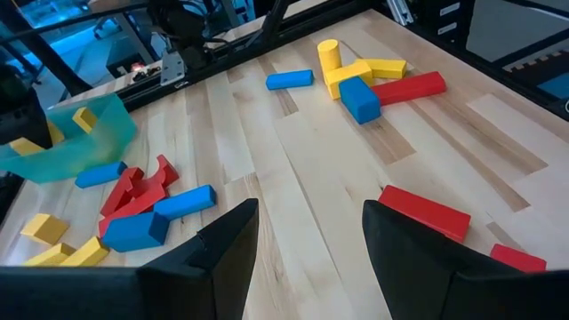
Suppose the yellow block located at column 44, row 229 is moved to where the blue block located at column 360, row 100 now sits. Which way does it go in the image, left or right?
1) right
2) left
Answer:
1
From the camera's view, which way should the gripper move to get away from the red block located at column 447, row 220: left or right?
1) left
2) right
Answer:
1
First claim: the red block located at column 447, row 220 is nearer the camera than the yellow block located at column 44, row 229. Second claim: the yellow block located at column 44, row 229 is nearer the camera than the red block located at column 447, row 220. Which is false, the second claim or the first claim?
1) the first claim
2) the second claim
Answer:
2
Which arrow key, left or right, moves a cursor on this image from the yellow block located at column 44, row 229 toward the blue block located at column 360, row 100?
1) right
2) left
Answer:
1
